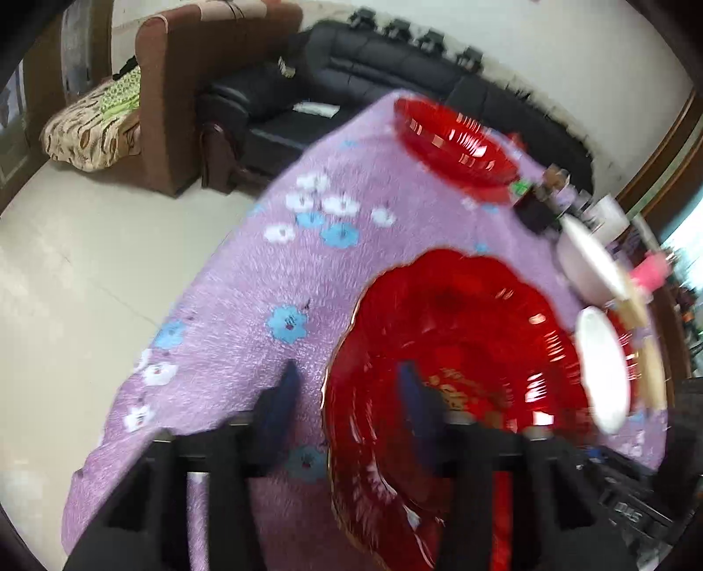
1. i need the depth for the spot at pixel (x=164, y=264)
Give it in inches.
Approx. 36 in.
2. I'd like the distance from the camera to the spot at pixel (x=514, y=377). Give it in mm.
Approx. 149 mm.
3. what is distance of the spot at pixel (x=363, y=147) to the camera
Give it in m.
Approx. 0.24 m.
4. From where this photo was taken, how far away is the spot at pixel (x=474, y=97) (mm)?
Approx. 939 mm.
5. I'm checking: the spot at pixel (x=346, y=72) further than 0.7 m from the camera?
Yes.
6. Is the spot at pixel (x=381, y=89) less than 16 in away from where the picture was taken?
No.
